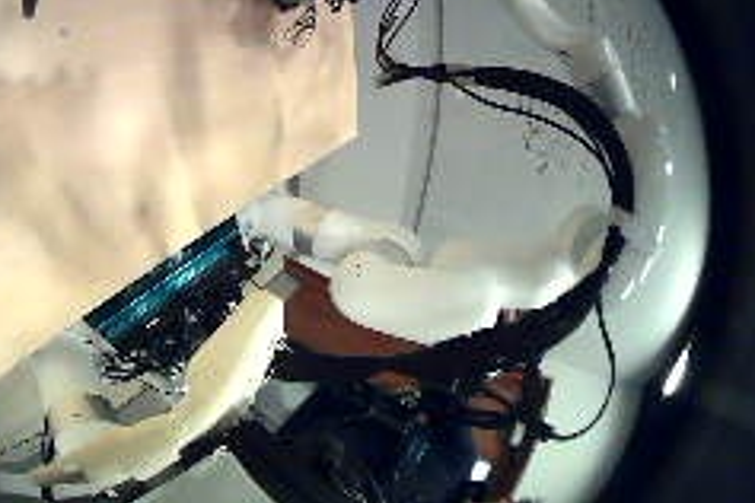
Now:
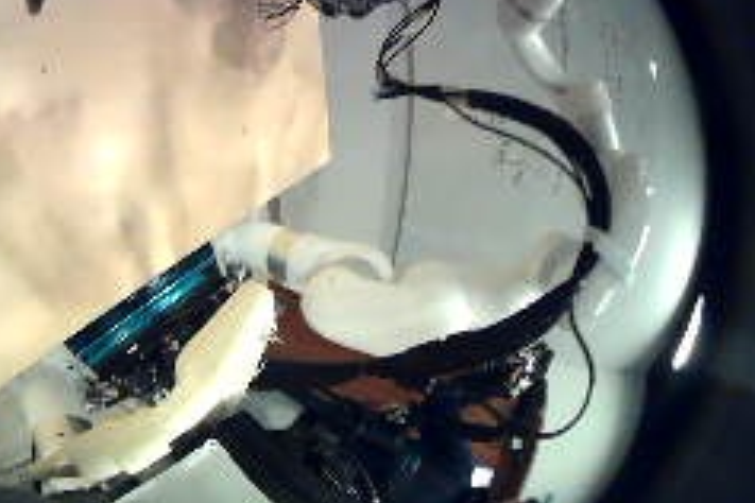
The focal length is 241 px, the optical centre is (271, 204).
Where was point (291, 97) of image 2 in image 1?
[315, 71]
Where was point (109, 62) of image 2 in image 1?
[122, 32]
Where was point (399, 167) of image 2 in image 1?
[426, 144]
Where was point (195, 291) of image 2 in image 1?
[217, 265]
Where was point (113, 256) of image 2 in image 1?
[131, 231]
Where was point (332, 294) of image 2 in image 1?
[360, 280]
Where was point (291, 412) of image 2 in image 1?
[304, 388]
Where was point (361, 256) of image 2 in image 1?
[388, 237]
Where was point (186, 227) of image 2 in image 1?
[207, 202]
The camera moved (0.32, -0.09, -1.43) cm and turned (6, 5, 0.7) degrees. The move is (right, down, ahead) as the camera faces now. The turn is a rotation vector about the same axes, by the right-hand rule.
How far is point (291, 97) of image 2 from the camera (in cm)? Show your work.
Same point in image 1: (315, 71)
Lens distortion: too large to triangulate
Depth ≈ 50.1 cm
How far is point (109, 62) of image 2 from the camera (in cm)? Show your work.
Same point in image 1: (122, 32)
Lens distortion: too large to triangulate
Depth ≈ 21.9 cm
